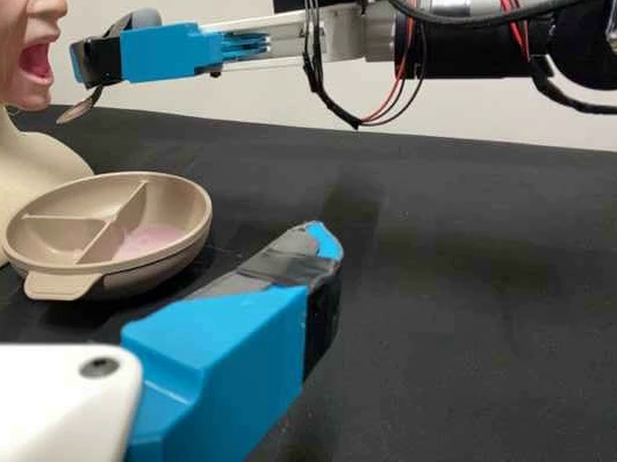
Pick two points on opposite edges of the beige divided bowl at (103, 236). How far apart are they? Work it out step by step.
Real size: about 15.0 cm
Edge pixels: (5, 252), (211, 220)
Apparent size = sqrt((211 - 5)^2 + (252 - 220)^2) = 208 px
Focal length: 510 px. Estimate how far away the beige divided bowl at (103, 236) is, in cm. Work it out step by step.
Distance = focal length * real size / apparent size = 510 * 15.0 / 208 = 36.8 cm
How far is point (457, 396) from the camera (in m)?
0.306
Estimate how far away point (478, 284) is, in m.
0.392
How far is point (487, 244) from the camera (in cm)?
43.8
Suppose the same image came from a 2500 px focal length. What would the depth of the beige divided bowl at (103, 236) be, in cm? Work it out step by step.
Distance = focal length * real size / apparent size = 2500 * 15.0 / 208 = 180.3 cm
